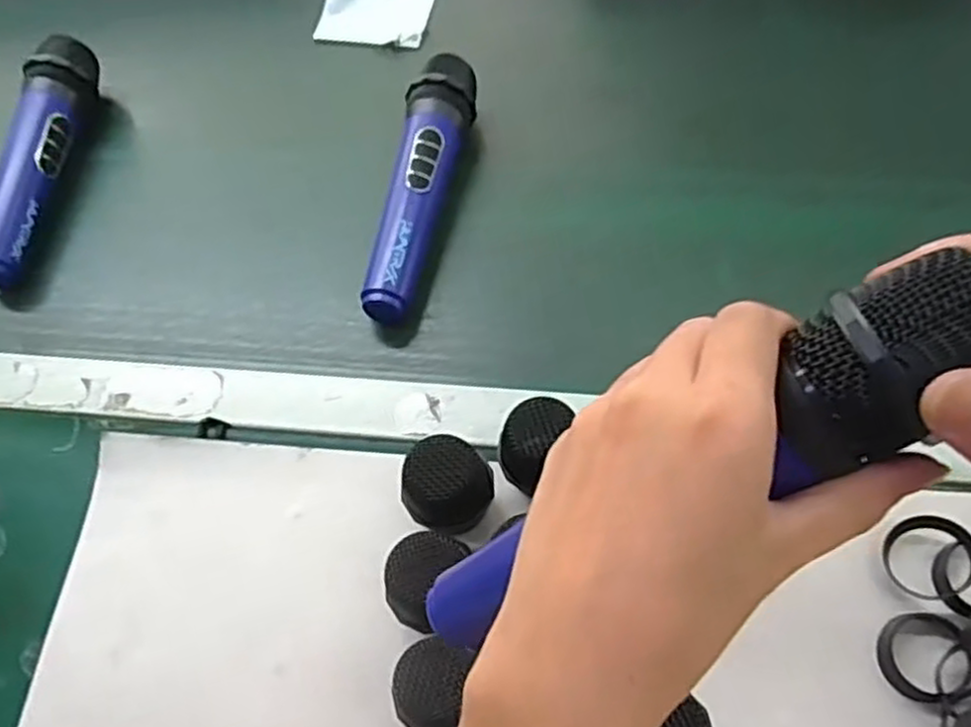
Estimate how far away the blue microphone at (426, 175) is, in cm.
50.9
